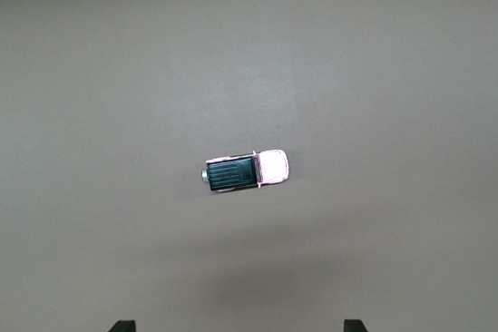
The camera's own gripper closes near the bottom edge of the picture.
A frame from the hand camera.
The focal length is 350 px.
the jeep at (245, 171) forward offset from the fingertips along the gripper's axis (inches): 15
